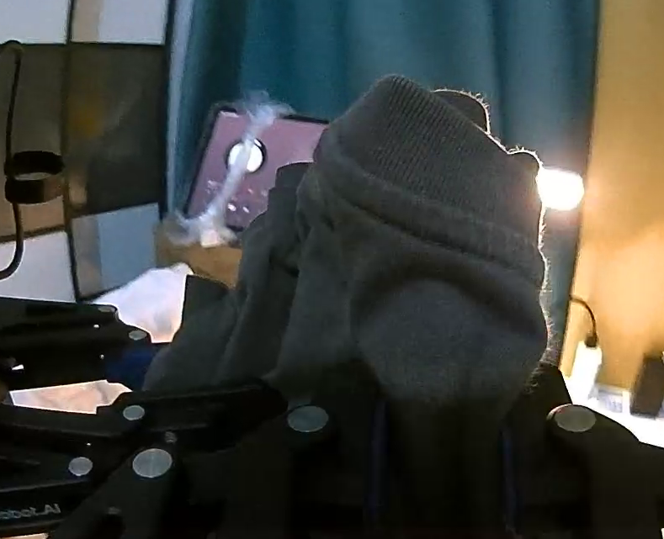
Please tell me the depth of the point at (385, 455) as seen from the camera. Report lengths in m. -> Approximately 0.083 m
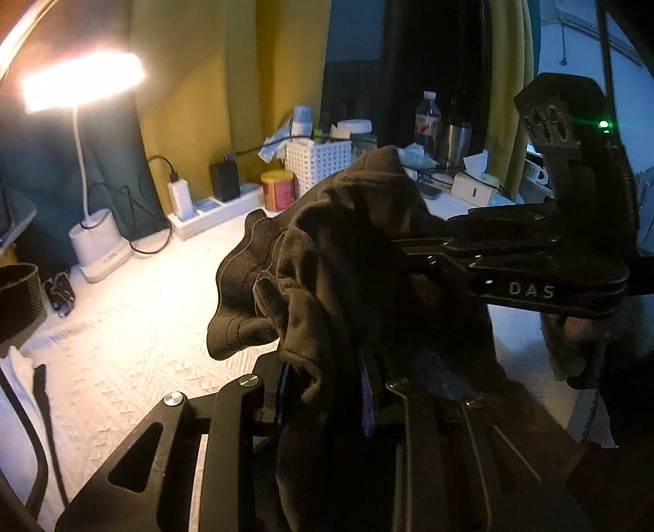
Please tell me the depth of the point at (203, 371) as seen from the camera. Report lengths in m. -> Approximately 0.195 m
